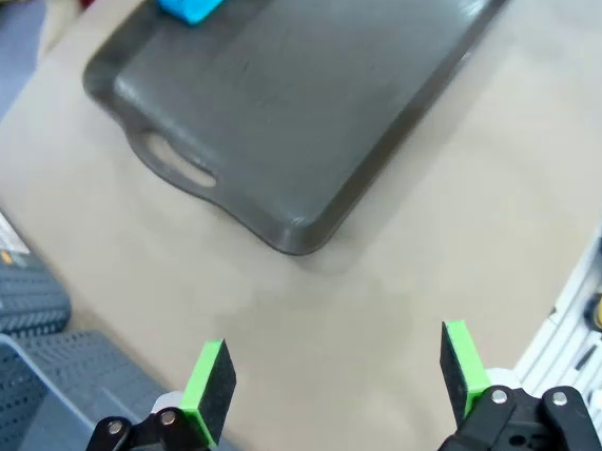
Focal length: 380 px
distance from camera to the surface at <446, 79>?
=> ~11.6 in
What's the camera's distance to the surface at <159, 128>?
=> ~12.9 in
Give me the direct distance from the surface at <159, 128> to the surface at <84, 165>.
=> ~3.5 in
